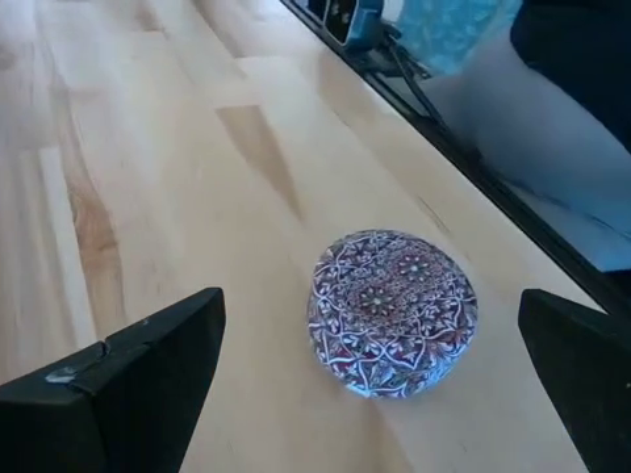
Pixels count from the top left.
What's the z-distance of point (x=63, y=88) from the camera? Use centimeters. 30.9 centimeters
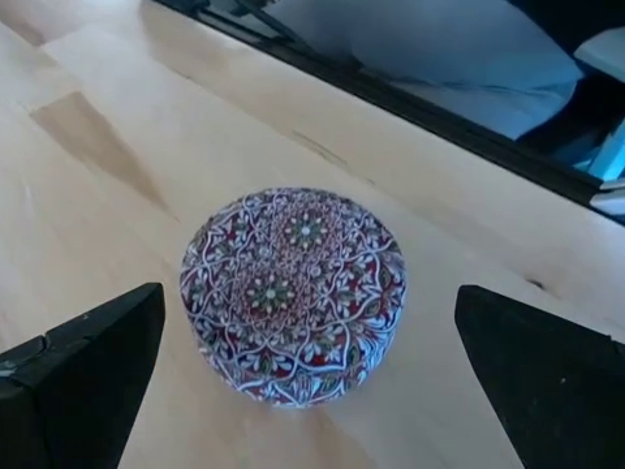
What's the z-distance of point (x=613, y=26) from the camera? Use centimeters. 54.2 centimeters
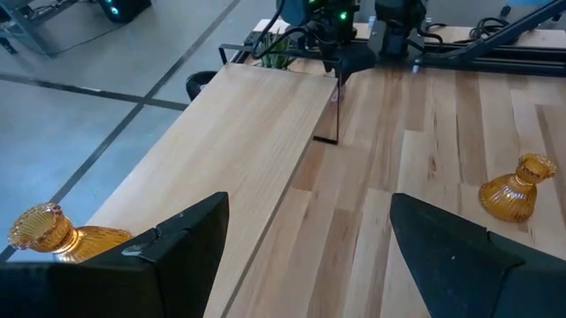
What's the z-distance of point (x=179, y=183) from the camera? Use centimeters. 34.0 centimeters
